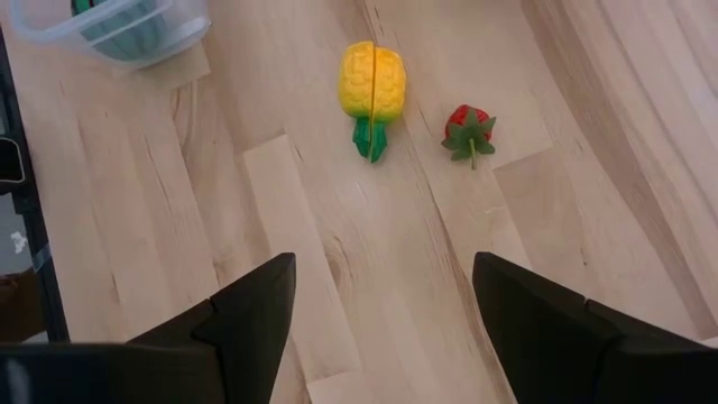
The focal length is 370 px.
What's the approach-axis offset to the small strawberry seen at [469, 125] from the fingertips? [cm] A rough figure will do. 15 cm
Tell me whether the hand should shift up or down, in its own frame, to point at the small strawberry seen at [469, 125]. up
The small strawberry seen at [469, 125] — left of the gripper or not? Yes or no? no
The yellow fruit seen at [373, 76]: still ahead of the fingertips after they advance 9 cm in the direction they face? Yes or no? yes
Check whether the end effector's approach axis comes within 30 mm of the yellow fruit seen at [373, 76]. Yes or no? no
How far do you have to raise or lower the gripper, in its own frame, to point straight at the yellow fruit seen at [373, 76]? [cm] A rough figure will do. 5 cm up
